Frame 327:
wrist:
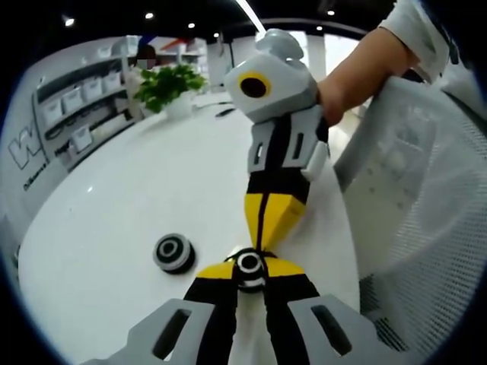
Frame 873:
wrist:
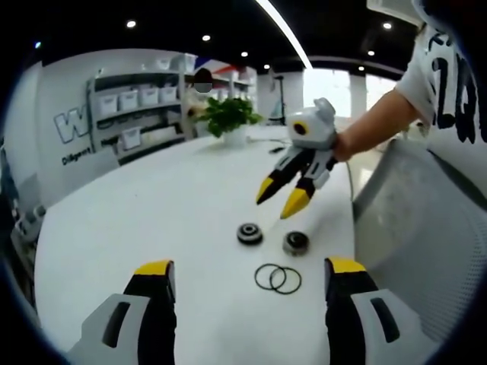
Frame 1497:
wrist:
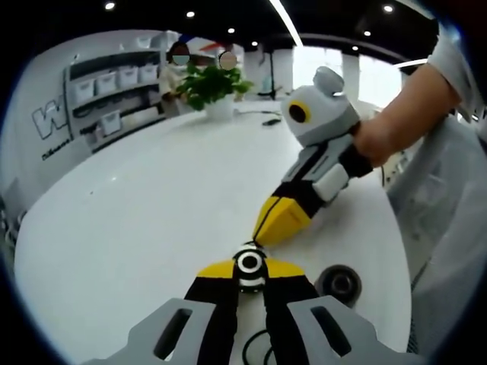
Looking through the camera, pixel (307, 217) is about 5.1 in away.
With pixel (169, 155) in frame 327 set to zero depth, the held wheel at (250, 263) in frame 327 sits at -9.0 in.
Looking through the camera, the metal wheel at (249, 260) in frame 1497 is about 4.9 in away.
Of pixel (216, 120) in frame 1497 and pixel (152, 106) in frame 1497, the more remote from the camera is pixel (152, 106) in frame 1497.
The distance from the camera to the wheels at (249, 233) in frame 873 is 10.0 in.
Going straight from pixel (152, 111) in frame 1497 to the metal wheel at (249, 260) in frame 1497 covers 106.4 in.
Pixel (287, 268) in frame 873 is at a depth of 8.1 in.
